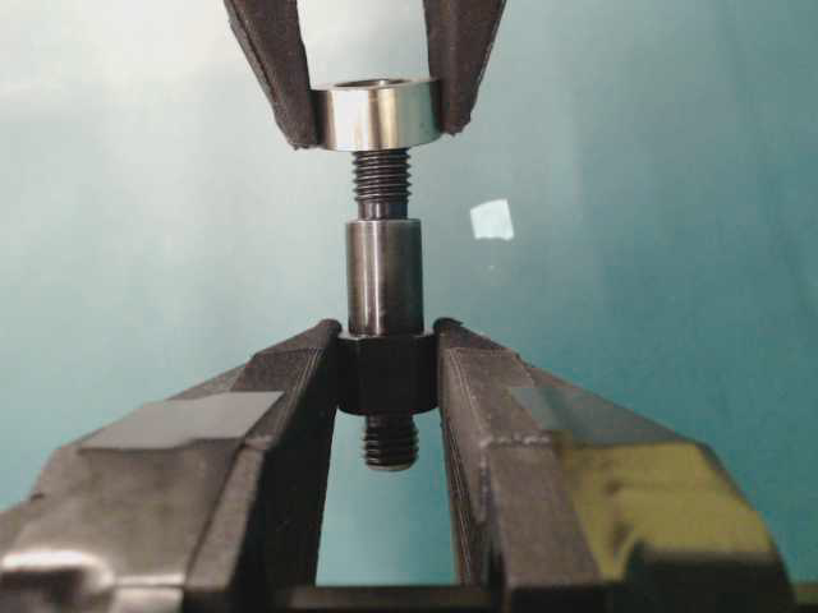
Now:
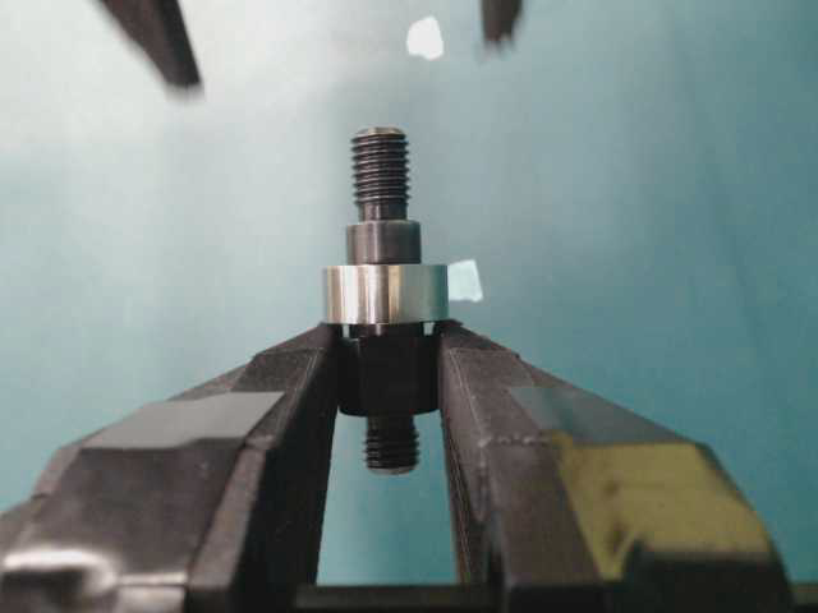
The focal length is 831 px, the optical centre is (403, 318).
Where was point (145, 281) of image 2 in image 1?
[182, 219]
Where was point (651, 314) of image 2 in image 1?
[679, 254]
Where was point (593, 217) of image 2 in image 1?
[624, 159]
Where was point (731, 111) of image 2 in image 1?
[762, 56]
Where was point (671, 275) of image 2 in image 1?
[700, 215]
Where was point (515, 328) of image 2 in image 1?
[545, 267]
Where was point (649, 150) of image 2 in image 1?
[681, 93]
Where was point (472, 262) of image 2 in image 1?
[504, 202]
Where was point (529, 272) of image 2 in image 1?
[560, 212]
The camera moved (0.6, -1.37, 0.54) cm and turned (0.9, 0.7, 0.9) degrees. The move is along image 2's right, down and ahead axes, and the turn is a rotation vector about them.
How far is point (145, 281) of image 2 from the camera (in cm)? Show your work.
Match in image 1: (182, 219)
Lens distortion: small
Corrected for the turn = (182, 219) rotated by (-0.9, -0.7, -0.9) degrees = (170, 235)
Disparity in y = 235 - 281 = -46 px
Pixels from centre = 235 - 318 = -83 px
Depth = (focal length × move down - pixels from centre × move ahead) / disparity = (831 × (-1.37) - (-83) × 0.54) / (-46) = (-1138.47 - (-44.82)) / (-46) = -1093.65 / (-46) = 23.8 cm
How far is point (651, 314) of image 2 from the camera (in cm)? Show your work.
Match in image 1: (679, 254)
Lens distortion: small
Corrected for the turn = (679, 254) rotated by (-0.9, -0.7, -0.9) degrees = (667, 263)
Disparity in y = 263 - 314 = -51 px
Pixels from centre = 263 - 318 = -55 px
Depth = (focal length × move down - pixels from centre × move ahead) / disparity = (831 × (-1.37) - (-55) × 0.54) / (-51) = (-1138.47 - (-29.7)) / (-51) = -1108.77 / (-51) = 21.7 cm
